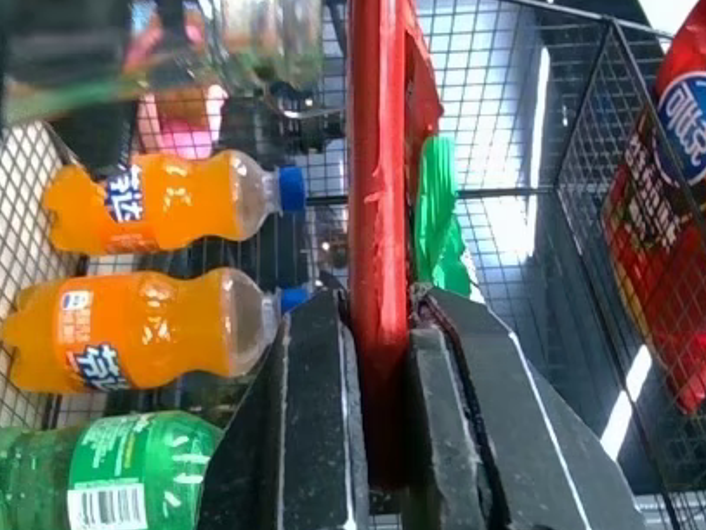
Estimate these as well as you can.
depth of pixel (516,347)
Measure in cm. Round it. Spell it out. Eight centimetres.
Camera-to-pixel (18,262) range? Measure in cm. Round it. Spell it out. Thirty-seven centimetres.
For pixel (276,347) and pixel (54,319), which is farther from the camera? Pixel (54,319).
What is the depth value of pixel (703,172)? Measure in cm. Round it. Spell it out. Thirty-four centimetres.
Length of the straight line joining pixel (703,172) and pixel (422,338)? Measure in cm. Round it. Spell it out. Thirty-one centimetres.
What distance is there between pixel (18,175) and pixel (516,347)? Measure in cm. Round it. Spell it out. Thirty-seven centimetres.
